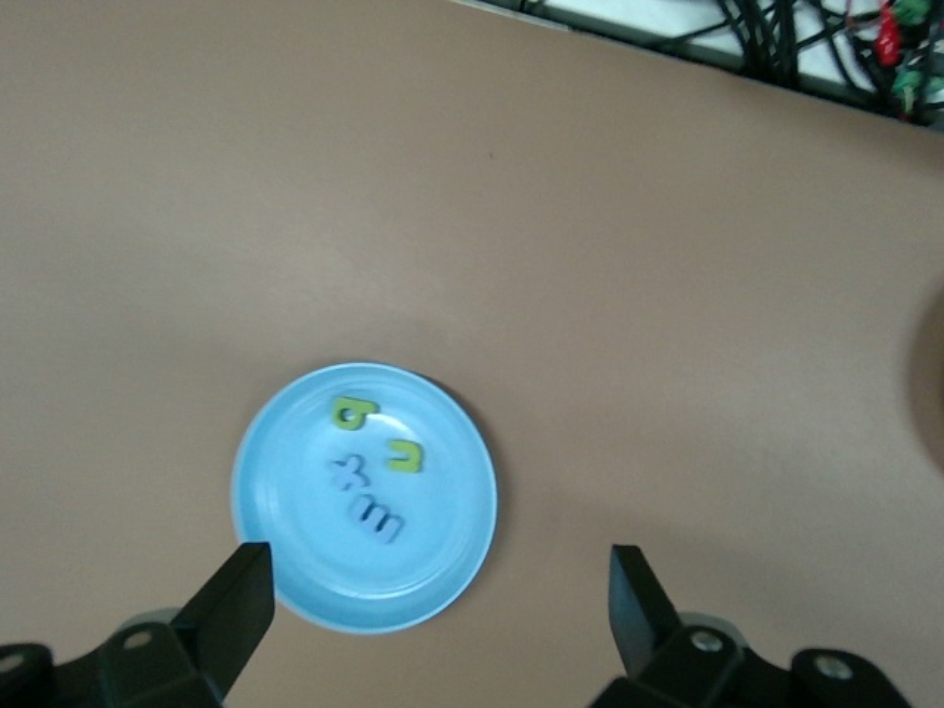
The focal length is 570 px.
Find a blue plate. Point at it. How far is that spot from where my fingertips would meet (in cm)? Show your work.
Where the fingertips would meet: pixel (440, 576), depth ~ 16.4 cm
Blue plate: pixel (365, 472), depth ~ 43.7 cm
Ahead = object depth - fingertip depth = 43.7 - 16.4 = 27.3 cm
Right of the fingertips ~ -7.5 cm
Down from the fingertips ~ 2.4 cm
Total distance = sqrt(ahead**2 + right**2 + down**2) = sqrt(27.3**2 + (-7.5)**2 + 2.4**2) = 28.4 cm
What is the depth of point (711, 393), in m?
0.417
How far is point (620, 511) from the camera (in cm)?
42.4
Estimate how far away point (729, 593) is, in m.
0.417
